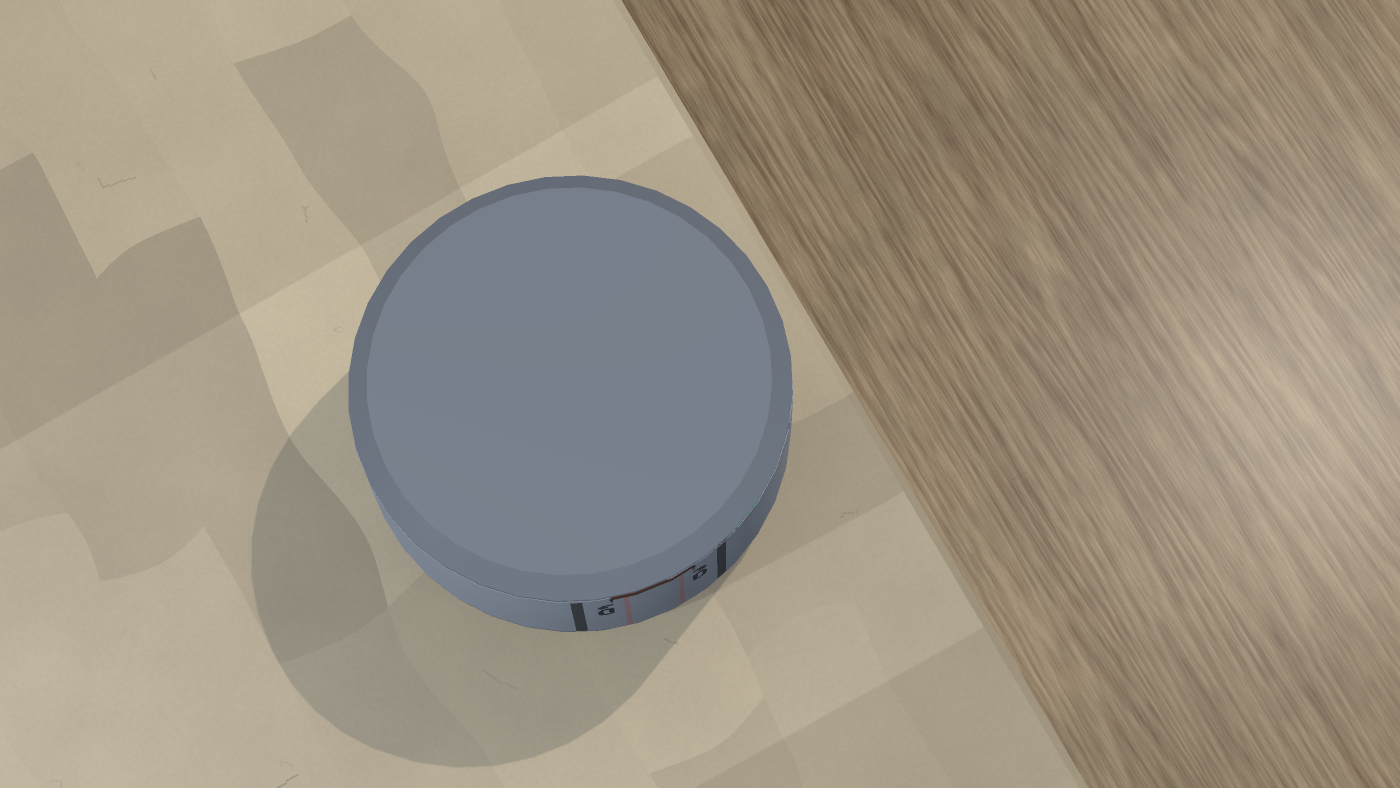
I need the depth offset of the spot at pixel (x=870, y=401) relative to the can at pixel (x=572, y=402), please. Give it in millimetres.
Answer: About 908 millimeters.
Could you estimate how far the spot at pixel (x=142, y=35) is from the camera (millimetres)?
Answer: About 638 millimeters.
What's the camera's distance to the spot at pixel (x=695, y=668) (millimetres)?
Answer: About 597 millimeters.
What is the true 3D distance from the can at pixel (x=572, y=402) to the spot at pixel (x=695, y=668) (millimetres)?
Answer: About 61 millimeters.
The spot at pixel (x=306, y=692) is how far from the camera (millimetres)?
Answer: About 597 millimeters.
